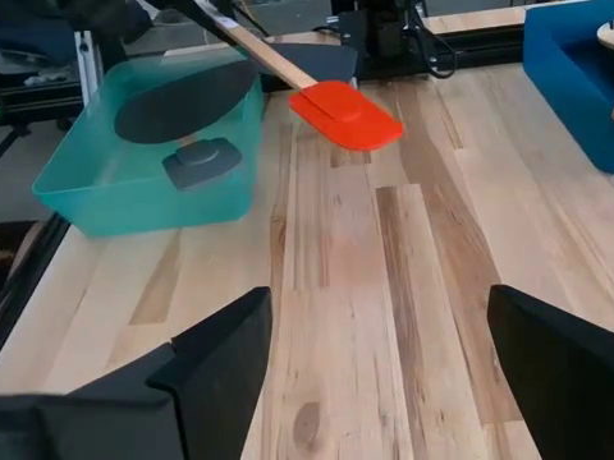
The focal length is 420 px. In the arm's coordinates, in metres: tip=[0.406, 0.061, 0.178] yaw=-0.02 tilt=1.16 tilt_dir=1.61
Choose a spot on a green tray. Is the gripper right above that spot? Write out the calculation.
Green tray: at (86, 192)
Going straight down, the gripper lands: below the picture
Error right in the picture ≈ -0.257 m
Error up in the picture ≈ 0.215 m
Picture right, in the arm's axes = (cos(yaw), sin(yaw)) = (cos(-0.02), sin(-0.02)) = (1.000, -0.020)
Picture up, in the arm's axes = (-sin(yaw), cos(yaw)) = (0.020, 1.000)
Move = error right × picture right + error up × picture up = -0.257 × (1.000, -0.020) + 0.215 × (0.020, 1.000) = (-0.253, 0.220) m
New position = tip + move = (0.406, 0.061) + (-0.253, 0.220) = (0.153, 0.281) m
Distance to move = √((-0.253)² + 0.220²) = 0.335 m
Lined up (within 0.02 m)? 0.335 ≥ 0.02, so no
